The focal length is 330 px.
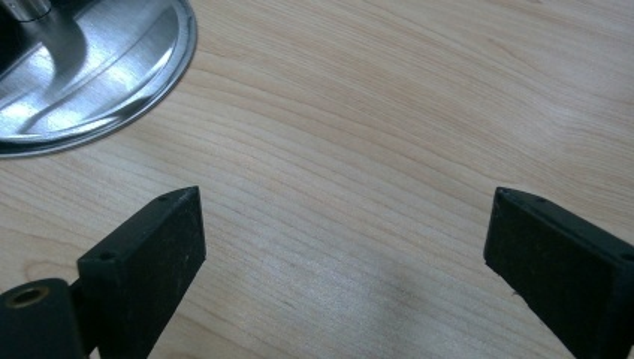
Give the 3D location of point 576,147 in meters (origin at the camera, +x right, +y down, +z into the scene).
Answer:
(0.134, -0.016, 0.166)

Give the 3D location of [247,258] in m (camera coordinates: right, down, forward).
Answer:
(-0.028, 0.032, 0.130)

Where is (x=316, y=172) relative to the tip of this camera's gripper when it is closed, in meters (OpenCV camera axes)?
(-0.009, -0.009, 0.037)

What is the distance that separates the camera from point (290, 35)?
0.622ft

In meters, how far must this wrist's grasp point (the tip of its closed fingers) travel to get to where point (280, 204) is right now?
0.038

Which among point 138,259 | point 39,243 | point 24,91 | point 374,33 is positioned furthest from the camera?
point 374,33

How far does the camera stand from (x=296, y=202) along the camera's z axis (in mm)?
142

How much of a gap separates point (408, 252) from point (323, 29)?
138 millimetres

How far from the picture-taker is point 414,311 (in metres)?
0.125

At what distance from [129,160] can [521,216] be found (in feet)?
0.495

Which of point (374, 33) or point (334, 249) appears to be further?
point (374, 33)

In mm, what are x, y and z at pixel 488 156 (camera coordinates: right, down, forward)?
(85, -11, 160)

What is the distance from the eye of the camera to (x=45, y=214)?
132 millimetres

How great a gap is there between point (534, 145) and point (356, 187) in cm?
9.7

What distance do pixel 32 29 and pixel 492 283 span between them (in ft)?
0.828

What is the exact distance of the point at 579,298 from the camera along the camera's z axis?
0.205 ft

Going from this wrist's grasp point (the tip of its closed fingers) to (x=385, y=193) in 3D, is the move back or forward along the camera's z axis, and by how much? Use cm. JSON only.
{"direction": "forward", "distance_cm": 3.5}

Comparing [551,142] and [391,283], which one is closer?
[391,283]

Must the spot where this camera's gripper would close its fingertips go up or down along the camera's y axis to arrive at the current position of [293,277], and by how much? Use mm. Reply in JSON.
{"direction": "down", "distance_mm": 32}

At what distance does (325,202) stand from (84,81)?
0.134m

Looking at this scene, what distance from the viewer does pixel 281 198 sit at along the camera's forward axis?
0.143 metres

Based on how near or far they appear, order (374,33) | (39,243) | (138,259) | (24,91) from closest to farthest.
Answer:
(138,259) → (39,243) → (24,91) → (374,33)

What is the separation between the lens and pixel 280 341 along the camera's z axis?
0.117 m

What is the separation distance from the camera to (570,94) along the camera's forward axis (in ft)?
0.598

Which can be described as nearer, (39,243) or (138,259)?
(138,259)

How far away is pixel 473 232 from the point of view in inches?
5.54

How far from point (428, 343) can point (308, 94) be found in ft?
0.409
